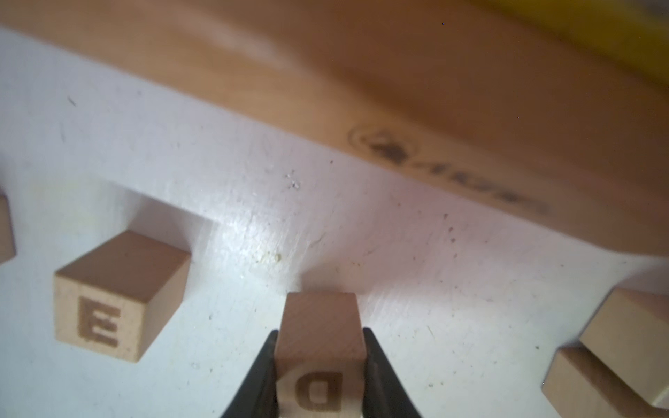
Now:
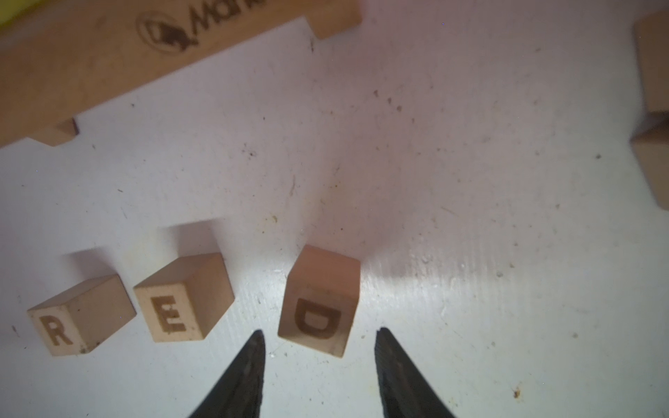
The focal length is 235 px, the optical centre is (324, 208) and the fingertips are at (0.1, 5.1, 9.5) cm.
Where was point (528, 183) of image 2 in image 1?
[491, 340]
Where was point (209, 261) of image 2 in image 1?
[179, 269]
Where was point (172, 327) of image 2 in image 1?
[95, 337]
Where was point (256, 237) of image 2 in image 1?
[247, 262]
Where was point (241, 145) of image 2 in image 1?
[288, 168]
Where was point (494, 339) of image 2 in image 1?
out of view
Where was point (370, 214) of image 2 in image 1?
[371, 302]
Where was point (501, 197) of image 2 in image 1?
[469, 340]
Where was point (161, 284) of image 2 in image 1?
[108, 290]
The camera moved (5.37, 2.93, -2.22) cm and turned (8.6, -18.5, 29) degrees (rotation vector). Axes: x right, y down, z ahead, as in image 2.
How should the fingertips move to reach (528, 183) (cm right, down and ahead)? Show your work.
Same point in image 1: (491, 340)
Lens distortion: small
Without the rotation = (491, 340) rotated by (-8.6, 18.5, -29) degrees = (767, 281)
Disparity in x = 767 - 528 = 239 px
Pixels from centre = 767 - 324 = 443 px
Depth = (focal length * move right - pixels from centre * move ahead) / disparity = (235 * 5.37 - 443 * (-2.22)) / 239 = (1261.95 - (-983.46)) / 239 = 2245.41 / 239 = 9.4 cm
Right of the camera = (x - centre x) * depth / focal length = (528 - 324) * 9.4 / 235 = 8.2 cm
Down from the camera = (y - centre y) * depth / focal length = (183 - 208) * 9.4 / 235 = -1.0 cm
From the fingertips = (right, down, depth) - fingertips = (8.2, -1.0, 9.4) - (0.1, 5.1, 9.5) = (8.1, -6.1, -0.1) cm
Between the fingers? no
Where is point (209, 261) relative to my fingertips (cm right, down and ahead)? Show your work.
Same point in image 1: (179, 269)
Lens distortion: small
Without the rotation = (179, 269) rotated by (-8.6, 18.5, -29) degrees = (312, 341)
Disparity in x = 312 - 209 = 103 px
Pixels from centre = 312 - 324 = -12 px
Depth = (focal length * move right - pixels from centre * move ahead) / disparity = (235 * 5.37 - (-12) * (-2.22)) / 103 = (1261.95 - 26.64) / 103 = 1235.31 / 103 = 12.0 cm
Right of the camera ~ -5.8 cm
Down from the camera ~ 2.5 cm
From the fingertips = (right, down, depth) - fingertips = (-5.8, 2.5, 12.0) - (0.1, 5.1, 9.5) = (-5.9, -2.6, 2.5) cm
Between the fingers? no
